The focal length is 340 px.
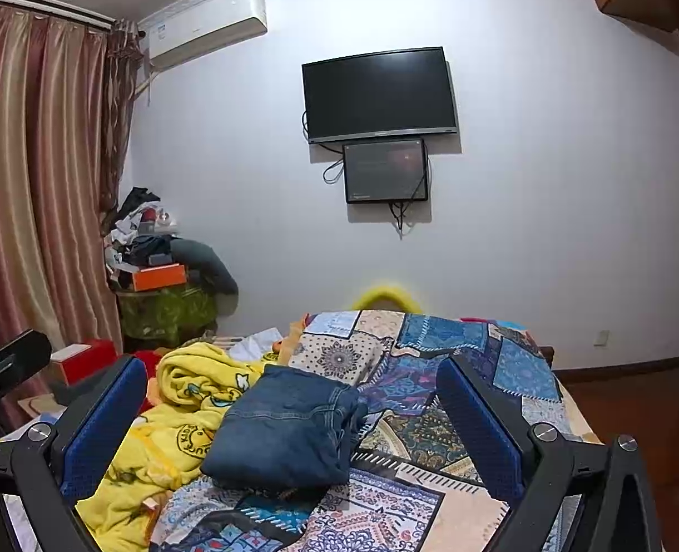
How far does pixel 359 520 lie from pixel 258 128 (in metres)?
1.86

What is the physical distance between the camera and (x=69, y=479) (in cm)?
5.8

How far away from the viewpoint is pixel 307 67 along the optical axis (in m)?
1.55

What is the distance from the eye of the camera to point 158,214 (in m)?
1.75

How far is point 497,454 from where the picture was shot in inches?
3.35

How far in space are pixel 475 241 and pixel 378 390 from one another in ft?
3.71

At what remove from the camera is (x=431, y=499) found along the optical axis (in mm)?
408

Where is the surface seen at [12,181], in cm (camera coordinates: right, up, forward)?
(-163.9, 47.9, 109.7)

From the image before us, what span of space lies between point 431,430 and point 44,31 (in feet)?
8.69

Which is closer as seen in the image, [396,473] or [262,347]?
[396,473]

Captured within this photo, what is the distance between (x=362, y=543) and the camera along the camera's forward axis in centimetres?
34.8

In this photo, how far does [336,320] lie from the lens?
1.00 metres

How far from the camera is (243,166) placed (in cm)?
182.6

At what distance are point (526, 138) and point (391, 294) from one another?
1.07m

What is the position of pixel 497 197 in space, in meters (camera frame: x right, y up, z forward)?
(0.784, 0.371, 1.527)

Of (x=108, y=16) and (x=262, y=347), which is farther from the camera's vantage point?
(x=108, y=16)

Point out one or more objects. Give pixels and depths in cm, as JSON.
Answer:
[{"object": "crumpled yellow blanket", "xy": [167, 429], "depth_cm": 59.3}, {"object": "patchwork cover", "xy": [411, 518], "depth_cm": 38.1}]

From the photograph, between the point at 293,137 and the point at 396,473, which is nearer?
the point at 396,473
